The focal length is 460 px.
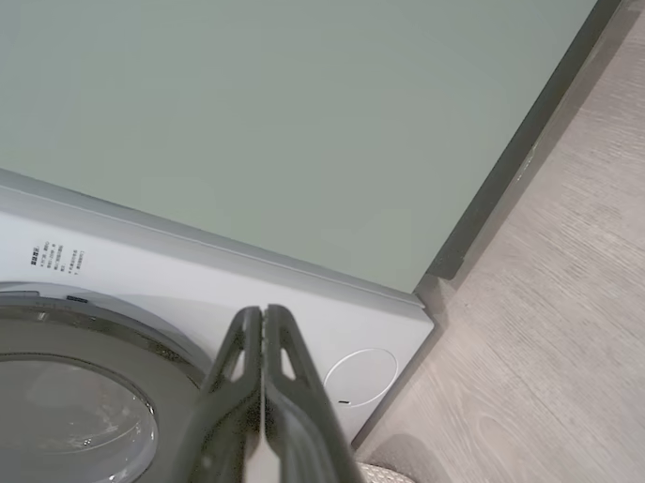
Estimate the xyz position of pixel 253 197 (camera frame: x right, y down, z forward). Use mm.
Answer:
(-76, -48, 503)

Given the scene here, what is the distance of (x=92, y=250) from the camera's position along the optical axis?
0.453 metres

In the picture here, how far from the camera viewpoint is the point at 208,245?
0.517m

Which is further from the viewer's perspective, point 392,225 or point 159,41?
point 392,225

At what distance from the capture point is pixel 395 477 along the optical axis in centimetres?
60.5

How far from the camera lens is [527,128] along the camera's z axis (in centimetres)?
58.5

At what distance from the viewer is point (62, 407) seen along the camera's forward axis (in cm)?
55.7

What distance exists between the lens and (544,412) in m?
0.529

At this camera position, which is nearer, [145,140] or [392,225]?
[145,140]

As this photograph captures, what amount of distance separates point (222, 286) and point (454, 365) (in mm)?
352

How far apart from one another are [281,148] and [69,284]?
26.9 centimetres

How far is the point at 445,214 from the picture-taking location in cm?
59.8

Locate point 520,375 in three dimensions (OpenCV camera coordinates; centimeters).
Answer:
(23.7, 16.3, 57.0)

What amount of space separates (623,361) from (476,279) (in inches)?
8.83

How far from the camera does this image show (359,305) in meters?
0.607

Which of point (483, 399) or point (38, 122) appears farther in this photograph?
point (483, 399)

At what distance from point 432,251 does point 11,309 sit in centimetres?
49.5
